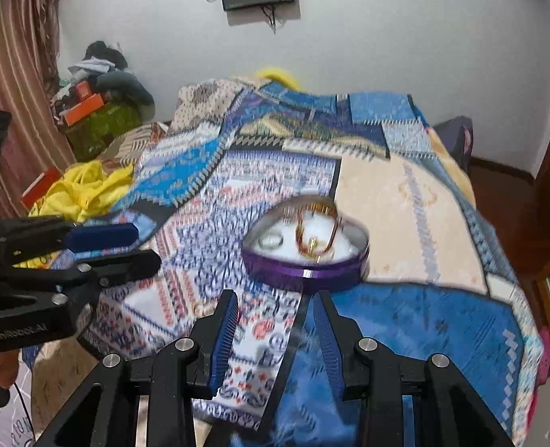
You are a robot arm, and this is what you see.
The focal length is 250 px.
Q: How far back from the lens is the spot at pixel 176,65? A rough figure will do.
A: 131 centimeters
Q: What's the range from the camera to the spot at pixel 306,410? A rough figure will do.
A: 12 centimeters
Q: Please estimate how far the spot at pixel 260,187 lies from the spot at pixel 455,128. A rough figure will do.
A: 134 centimeters
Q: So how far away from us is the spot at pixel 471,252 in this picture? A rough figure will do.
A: 19 centimeters
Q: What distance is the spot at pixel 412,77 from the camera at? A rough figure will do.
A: 109 centimeters
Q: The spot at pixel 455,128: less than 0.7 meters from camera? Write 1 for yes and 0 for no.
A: 0
